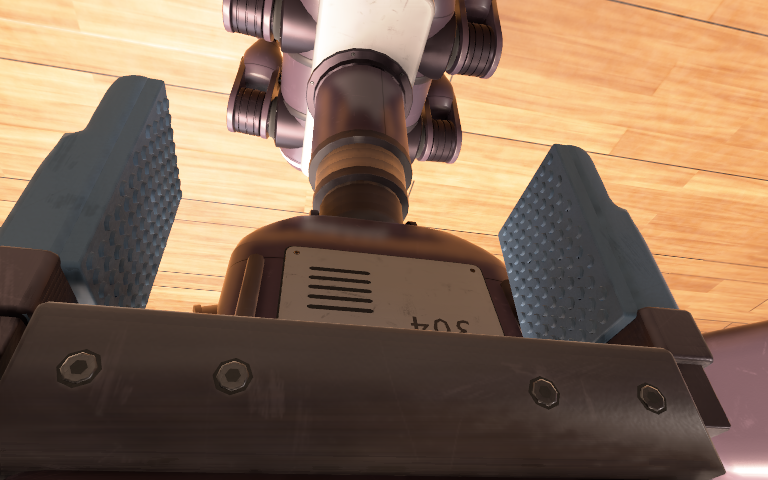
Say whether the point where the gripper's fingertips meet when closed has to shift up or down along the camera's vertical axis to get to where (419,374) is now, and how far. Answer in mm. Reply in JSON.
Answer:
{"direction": "down", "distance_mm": 38}

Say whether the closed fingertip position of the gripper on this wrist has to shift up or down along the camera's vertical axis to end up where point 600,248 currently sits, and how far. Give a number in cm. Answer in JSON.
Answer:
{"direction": "down", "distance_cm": 2.1}

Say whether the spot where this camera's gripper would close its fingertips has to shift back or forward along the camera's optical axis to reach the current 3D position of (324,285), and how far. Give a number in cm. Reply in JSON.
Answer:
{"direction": "forward", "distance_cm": 30.0}

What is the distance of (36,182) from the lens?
0.081 meters

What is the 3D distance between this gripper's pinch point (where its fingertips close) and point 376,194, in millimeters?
522

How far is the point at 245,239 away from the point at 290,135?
0.558 metres

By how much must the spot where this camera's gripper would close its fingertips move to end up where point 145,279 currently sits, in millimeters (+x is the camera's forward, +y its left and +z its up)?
(-21, 48, -28)

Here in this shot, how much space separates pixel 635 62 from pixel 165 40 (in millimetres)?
1444

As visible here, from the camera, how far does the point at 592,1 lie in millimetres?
1364

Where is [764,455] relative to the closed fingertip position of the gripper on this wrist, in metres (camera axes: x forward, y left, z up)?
(0.182, -0.254, -0.159)

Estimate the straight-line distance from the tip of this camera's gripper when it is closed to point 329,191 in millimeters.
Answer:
551

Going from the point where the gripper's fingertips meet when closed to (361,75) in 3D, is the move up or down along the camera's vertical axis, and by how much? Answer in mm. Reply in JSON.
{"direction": "up", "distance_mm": 254}

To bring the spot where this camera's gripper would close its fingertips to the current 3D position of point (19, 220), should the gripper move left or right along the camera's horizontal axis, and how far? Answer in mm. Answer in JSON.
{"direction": "left", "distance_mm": 51}

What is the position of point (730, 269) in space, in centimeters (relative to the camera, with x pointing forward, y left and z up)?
(243.7, -176.6, -15.0)

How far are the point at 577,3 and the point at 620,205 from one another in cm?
96.3

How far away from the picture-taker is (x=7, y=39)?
1.382 metres

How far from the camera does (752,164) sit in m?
1.879

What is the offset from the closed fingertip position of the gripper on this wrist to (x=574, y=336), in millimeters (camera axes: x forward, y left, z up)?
(-23, -49, -40)

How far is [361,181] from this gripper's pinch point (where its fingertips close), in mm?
536

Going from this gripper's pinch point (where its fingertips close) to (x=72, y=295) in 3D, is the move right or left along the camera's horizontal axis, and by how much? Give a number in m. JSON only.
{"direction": "left", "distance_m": 0.045}
